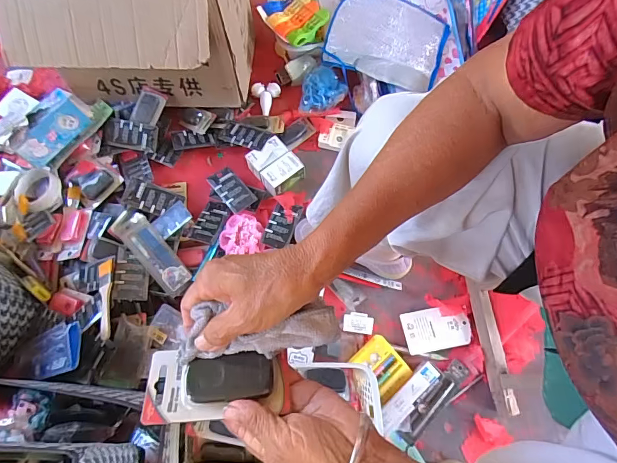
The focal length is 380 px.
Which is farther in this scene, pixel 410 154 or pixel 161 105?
pixel 161 105

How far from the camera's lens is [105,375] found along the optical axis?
25.95 inches

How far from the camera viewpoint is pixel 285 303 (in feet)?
0.873

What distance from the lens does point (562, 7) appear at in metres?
0.215

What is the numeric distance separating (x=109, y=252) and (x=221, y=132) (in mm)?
344

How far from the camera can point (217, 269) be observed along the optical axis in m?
0.280

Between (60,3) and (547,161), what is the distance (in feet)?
2.469

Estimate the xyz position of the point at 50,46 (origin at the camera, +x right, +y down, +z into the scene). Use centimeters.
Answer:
(-43.9, -31.5, 65.5)

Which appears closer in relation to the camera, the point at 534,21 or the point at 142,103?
the point at 534,21

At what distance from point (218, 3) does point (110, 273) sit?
1.686 ft

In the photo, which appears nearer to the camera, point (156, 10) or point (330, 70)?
point (156, 10)

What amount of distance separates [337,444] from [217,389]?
0.096 m

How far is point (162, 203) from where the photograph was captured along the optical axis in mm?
776

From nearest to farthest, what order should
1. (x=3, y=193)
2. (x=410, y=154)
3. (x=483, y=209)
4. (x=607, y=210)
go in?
1. (x=607, y=210)
2. (x=410, y=154)
3. (x=483, y=209)
4. (x=3, y=193)

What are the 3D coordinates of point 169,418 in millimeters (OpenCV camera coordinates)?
(-104, 140, 288)

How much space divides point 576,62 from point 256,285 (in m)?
0.234

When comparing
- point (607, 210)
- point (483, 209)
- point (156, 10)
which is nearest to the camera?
point (607, 210)

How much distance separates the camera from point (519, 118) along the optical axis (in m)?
0.284

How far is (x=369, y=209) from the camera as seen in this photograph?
11.16 inches

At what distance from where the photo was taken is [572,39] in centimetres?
21.3

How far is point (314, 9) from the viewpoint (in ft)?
2.878

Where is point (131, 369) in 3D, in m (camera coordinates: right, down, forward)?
(-0.309, 0.242, 0.672)

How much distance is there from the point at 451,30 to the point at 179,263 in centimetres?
78.8
